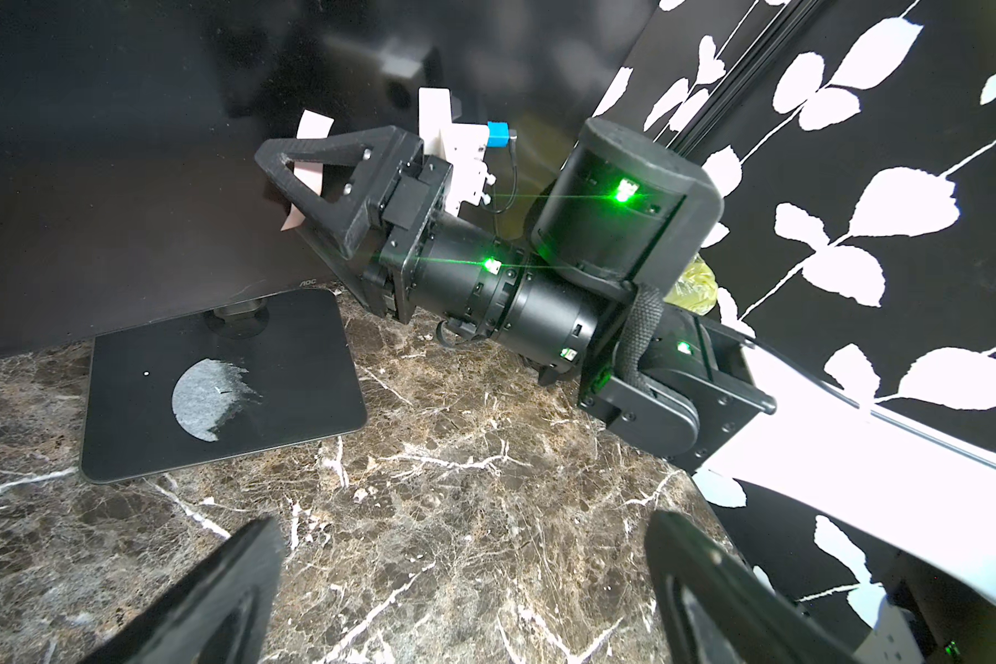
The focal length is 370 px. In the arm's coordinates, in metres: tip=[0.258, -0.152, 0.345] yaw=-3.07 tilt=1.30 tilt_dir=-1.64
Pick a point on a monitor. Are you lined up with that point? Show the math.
Monitor: at (78, 145)
Spot straight below the gripper: below the picture
Gap right in the picture: about -0.174 m
Gap up in the picture: about 0.144 m
Picture right, in the arm's axes = (cos(yaw), sin(yaw)) = (cos(-3.07), sin(-3.07)) = (-0.997, -0.072)
Picture up, in the arm's axes = (-sin(yaw), cos(yaw)) = (0.072, -0.997)
Move = gap right * picture right + gap up * picture up = -0.174 * (-0.997, -0.072) + 0.144 * (0.072, -0.997) = (0.184, -0.131) m
New position = tip + move = (0.258, -0.152) + (0.184, -0.131) = (0.442, -0.283) m
Length of the move = sqrt(0.184^2 + (-0.131)^2) = 0.226 m
Lined up (within 0.02 m)? 0.226 >= 0.02, so no
